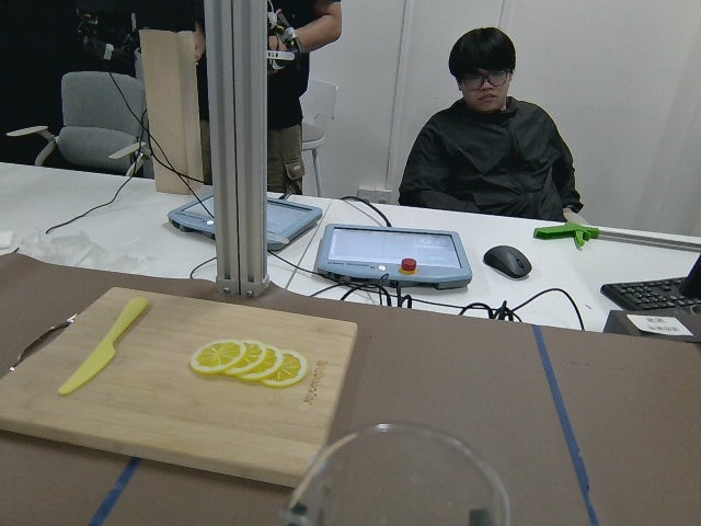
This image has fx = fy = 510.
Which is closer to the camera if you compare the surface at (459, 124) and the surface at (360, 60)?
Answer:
The surface at (459, 124)
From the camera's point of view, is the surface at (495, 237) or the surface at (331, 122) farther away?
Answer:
The surface at (331, 122)
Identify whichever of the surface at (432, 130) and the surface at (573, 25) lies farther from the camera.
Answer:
The surface at (573, 25)
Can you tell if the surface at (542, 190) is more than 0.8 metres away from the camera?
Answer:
Yes
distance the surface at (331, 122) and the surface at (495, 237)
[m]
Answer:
1.51 metres
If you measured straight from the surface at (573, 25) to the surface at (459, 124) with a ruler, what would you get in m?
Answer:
1.01 metres
